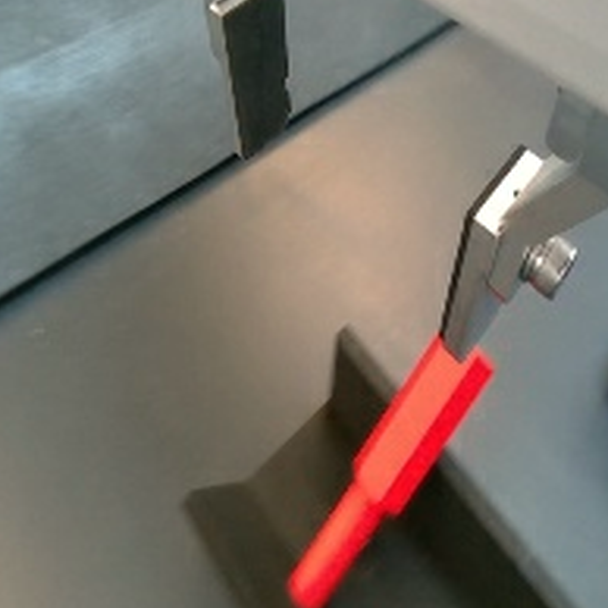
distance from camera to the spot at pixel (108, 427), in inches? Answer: 9.5 in
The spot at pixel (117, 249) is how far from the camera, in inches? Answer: 11.6 in
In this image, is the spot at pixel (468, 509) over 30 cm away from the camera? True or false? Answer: false
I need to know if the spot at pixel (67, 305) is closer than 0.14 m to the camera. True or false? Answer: false
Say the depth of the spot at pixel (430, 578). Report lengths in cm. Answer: 20.5 cm
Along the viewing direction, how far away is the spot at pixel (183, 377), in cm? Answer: 25.6 cm
